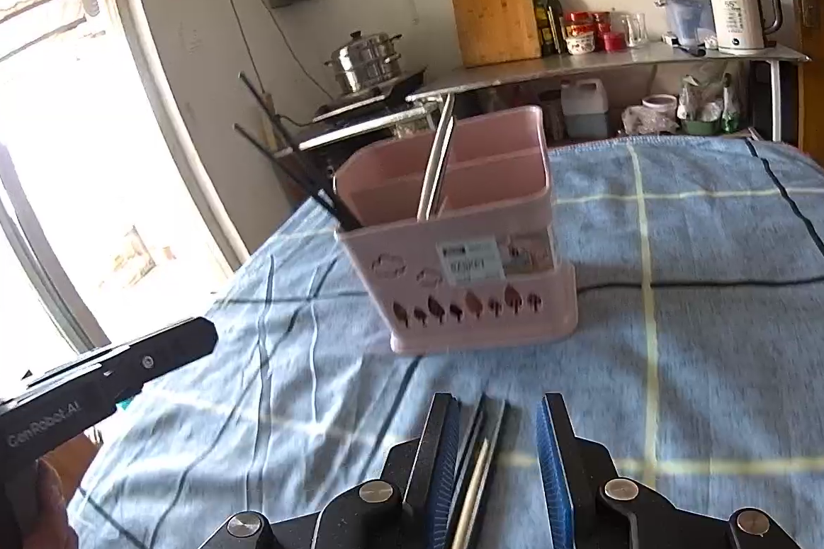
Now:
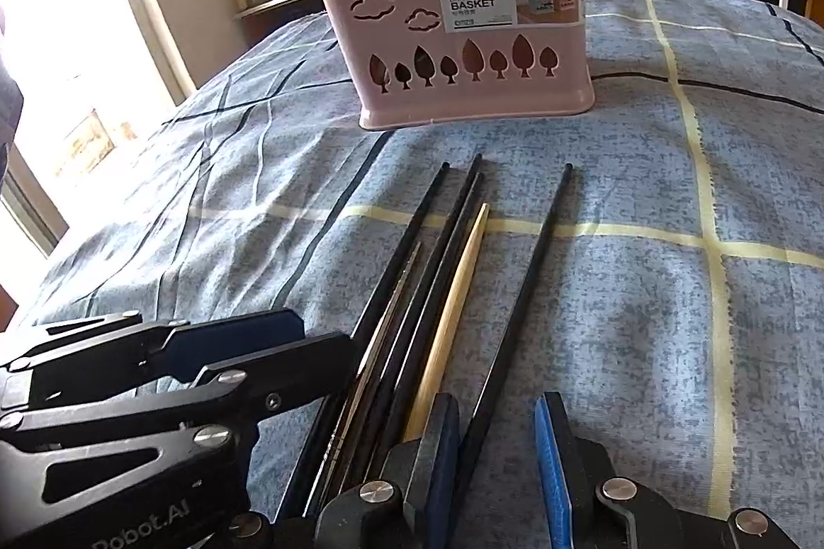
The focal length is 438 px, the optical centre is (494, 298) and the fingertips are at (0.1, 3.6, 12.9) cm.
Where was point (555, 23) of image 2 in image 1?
[534, 275]
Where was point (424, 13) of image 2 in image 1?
[430, 272]
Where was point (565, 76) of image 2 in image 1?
[548, 312]
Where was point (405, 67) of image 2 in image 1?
[421, 310]
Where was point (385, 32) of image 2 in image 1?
[401, 285]
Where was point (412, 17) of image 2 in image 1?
[421, 275]
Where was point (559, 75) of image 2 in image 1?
[544, 311]
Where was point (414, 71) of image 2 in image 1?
[429, 313]
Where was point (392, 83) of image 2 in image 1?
[413, 322]
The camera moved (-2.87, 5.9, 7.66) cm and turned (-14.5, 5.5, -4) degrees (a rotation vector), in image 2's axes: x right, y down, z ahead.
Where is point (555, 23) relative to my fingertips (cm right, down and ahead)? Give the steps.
Match in image 1: (534, 275)
Lens distortion: too large to triangulate
Depth by eye ~ 19.4 cm
Right of the camera ~ 3.2 cm
Down from the camera ~ -14.4 cm
From the fingertips = (right, down, depth) - fingertips = (3.2, -14.4, 19.4) - (0.1, 3.6, 12.9) = (3.1, -18.0, 6.5) cm
Between the fingers? no
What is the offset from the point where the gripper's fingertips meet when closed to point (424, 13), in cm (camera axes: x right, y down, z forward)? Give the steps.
Match in image 1: (430, 272)
Lens distortion: too large to triangulate
Depth by eye ~ 19.3 cm
Right of the camera ~ -3.7 cm
Down from the camera ~ -15.1 cm
From the fingertips = (right, down, depth) - fingertips = (-3.7, -15.1, 19.3) - (0.1, 3.6, 12.9) = (-3.8, -18.7, 6.4) cm
Between the fingers? no
